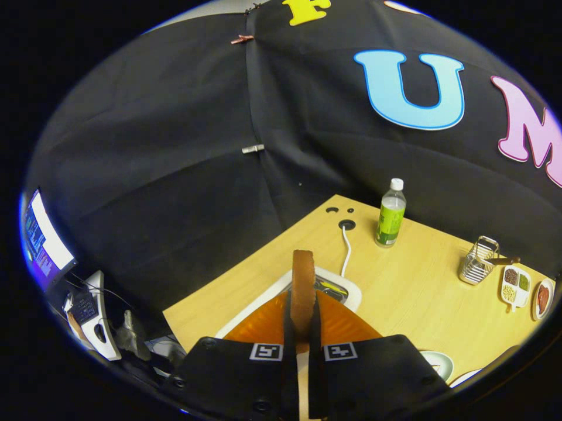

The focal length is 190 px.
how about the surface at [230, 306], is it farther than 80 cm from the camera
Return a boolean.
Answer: false
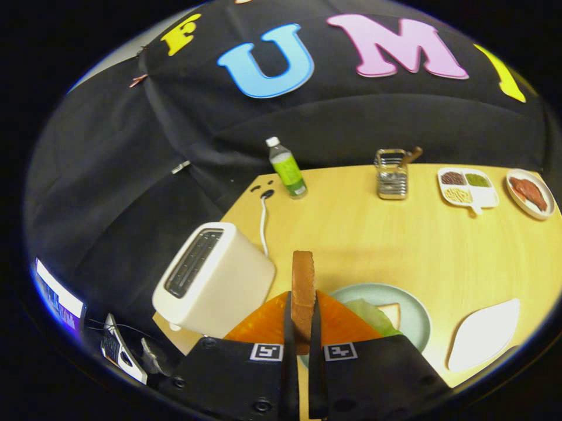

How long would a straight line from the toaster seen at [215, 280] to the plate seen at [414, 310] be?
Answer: 28.6 cm or so.
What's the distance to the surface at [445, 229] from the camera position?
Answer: Approximately 27.4 cm.
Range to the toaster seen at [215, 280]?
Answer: Its depth is about 22.9 cm.
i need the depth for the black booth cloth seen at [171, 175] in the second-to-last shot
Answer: That's 59.9 cm.
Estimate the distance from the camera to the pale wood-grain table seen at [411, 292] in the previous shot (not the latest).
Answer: That's 31.8 cm.
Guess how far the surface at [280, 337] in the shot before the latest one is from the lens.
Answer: About 7.6 cm from the camera.
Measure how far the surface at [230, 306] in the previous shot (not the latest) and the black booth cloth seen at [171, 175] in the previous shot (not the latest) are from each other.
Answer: About 52.8 cm.
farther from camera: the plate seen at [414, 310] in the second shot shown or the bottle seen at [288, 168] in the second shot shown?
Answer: The bottle lies farther out.
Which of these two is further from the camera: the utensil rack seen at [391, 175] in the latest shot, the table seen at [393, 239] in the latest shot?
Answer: It's the utensil rack.
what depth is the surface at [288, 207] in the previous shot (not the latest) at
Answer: I'd estimate 92.7 cm.
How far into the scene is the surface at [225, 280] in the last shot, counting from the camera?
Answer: It's 24.4 cm away.
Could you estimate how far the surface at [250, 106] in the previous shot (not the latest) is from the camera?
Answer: It's roughly 71.4 cm from the lens.
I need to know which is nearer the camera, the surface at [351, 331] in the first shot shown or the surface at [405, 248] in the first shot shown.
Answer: Closer: the surface at [351, 331] in the first shot shown
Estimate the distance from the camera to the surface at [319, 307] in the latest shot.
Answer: The depth is 10.9 cm.
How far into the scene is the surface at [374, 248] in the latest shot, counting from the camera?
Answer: 32.8 cm, roughly.
